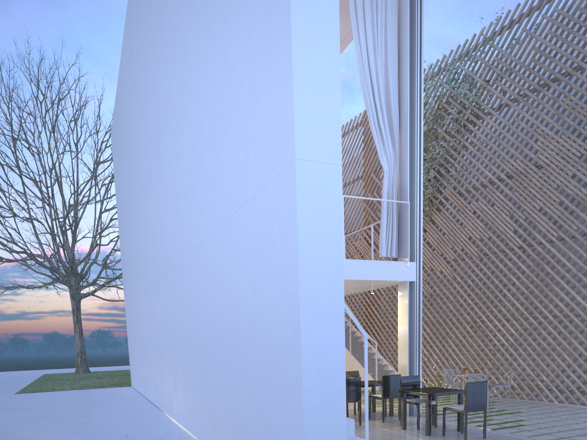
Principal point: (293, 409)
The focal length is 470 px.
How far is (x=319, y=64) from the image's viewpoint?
5.52ft

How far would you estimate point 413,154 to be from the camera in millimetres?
4093

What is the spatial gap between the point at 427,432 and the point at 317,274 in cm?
207

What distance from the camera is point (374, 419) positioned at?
4.32 m

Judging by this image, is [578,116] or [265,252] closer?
[265,252]

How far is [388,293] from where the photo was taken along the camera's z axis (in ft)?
23.0

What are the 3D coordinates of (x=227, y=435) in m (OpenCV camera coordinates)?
(-0.40, 0.16, 2.87)

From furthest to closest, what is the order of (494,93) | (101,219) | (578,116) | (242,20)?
(101,219) > (494,93) > (578,116) > (242,20)

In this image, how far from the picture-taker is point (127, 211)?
6.81 metres

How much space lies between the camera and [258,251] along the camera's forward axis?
6.91ft

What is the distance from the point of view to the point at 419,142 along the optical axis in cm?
409

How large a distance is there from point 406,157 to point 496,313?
224 centimetres

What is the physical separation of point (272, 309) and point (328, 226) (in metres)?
0.42

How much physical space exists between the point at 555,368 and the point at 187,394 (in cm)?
378

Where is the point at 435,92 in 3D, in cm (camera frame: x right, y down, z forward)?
(180, -402, 598)

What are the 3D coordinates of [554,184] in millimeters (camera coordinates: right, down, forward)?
(2628, -2274, 4757)

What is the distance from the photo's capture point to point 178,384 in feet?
14.0

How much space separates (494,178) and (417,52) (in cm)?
188

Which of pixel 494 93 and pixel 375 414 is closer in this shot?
pixel 375 414

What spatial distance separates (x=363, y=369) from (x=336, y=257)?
5.10 metres

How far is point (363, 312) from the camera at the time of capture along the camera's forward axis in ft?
24.9

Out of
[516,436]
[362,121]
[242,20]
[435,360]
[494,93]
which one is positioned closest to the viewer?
[242,20]

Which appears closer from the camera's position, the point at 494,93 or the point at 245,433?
the point at 245,433
